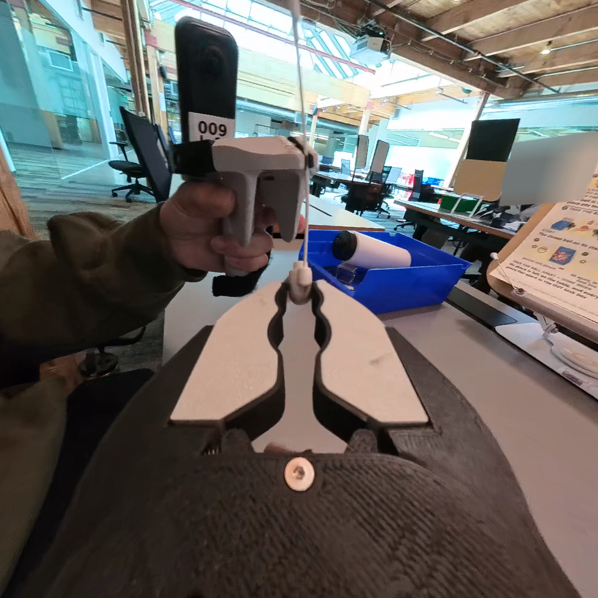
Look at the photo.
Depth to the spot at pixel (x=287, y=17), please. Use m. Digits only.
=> 4.5
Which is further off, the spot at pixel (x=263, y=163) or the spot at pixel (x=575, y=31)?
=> spot at pixel (x=575, y=31)
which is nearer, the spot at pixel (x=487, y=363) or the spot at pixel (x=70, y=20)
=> spot at pixel (x=487, y=363)
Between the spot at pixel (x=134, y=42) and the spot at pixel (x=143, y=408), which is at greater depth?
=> spot at pixel (x=134, y=42)
